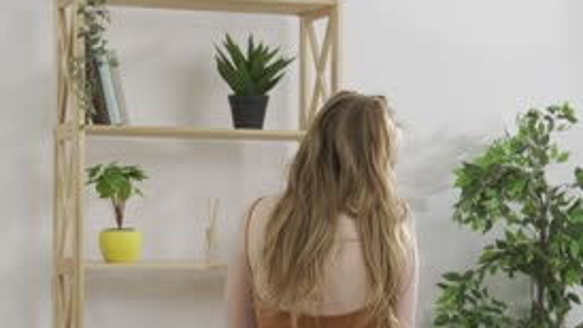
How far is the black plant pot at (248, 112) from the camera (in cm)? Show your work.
Edges: (228, 102), (268, 102)
Actual size ≈ 13.1 cm
Apparent size = 268 − 228 = 40 px
Focal length ≈ 1410 px
Distance = focal length × actual size ÷ apparent size = 1410 × 13.1 ÷ 40 = 461.8 cm
